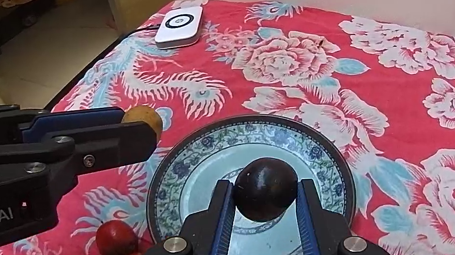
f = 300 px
Question: Does the blue-and-white patterned plate located at x=265, y=252 need to move down or up in the image so that it reaches the dark purple fruit located at x=267, y=185?
Answer: up

Question: Does the dark purple fruit located at x=267, y=185 stay within the width that fits between gripper fingers opened to 13 mm?
Answer: no

Question: When the blue-and-white patterned plate located at x=265, y=252 is moved over to the dark purple fruit located at x=267, y=185, does it end up farther from the camera or closer to it?
Answer: closer

